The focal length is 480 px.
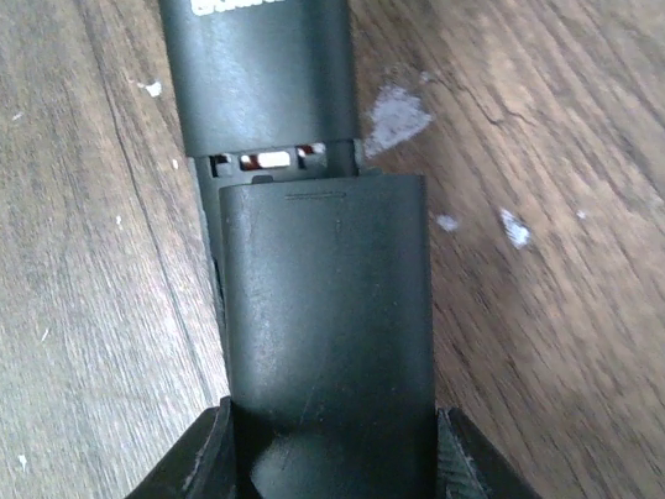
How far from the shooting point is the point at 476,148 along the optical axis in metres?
0.124

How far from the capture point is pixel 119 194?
152mm

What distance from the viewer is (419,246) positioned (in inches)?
3.46

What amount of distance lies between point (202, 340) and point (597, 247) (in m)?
0.105

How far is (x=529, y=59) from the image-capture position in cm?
12.4

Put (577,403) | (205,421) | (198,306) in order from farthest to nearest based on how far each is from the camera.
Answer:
(198,306) → (577,403) → (205,421)

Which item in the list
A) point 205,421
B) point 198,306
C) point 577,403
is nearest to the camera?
point 205,421

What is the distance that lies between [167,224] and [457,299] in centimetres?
8.7

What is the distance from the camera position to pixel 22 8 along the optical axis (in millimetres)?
177

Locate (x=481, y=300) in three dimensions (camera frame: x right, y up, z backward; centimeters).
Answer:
(3.7, -1.3, -11.7)

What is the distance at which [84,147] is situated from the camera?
0.159 meters

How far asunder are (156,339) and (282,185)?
77mm

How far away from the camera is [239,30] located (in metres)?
0.092

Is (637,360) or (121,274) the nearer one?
(637,360)

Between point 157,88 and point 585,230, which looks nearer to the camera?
point 585,230

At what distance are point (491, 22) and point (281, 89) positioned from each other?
70 mm

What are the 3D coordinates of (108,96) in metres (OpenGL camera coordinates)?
(-0.072, 0.049, -0.159)

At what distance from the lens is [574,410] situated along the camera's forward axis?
10.7cm

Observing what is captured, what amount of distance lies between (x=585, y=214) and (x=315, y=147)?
0.221ft

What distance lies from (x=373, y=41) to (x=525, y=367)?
96mm

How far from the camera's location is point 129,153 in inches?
6.03

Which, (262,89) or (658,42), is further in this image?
(658,42)

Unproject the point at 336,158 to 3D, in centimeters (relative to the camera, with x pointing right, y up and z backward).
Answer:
(0.1, 1.8, -9.7)
